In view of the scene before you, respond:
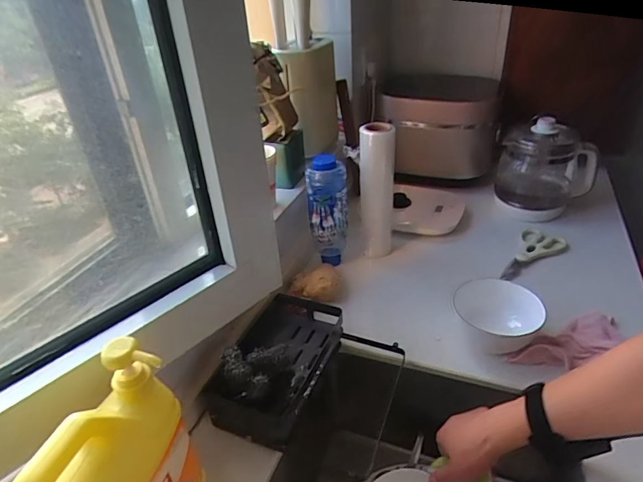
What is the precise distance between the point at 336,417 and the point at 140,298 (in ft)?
1.45

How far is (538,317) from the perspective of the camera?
2.034ft

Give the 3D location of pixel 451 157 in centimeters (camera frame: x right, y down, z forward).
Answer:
(33.8, -21.7, 114.1)

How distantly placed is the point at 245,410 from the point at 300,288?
278mm

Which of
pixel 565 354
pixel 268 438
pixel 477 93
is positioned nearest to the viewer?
pixel 268 438

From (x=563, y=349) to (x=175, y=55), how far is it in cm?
61.2

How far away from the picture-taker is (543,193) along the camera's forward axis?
3.135 feet

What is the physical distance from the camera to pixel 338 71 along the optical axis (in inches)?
37.95

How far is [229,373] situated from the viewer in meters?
0.55

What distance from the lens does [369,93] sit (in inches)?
44.69

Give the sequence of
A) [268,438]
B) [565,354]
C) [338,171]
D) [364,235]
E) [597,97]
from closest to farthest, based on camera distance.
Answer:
[268,438], [565,354], [338,171], [364,235], [597,97]

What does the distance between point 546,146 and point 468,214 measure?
201 millimetres

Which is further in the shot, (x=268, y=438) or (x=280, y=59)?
(x=280, y=59)

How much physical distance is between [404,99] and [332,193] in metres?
0.39

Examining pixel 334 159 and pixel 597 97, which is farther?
pixel 597 97

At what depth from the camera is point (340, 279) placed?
75.9 cm

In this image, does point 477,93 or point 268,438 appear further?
point 477,93

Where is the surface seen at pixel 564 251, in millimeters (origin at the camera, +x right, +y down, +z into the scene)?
(470, 20, 852)

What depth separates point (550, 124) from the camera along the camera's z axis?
0.90 m

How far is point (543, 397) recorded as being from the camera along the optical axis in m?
0.46

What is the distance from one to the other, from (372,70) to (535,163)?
18.73 inches

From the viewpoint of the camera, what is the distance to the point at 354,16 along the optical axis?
3.278ft

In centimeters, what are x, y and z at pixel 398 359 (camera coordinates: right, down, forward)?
(11.5, 17.7, 65.7)
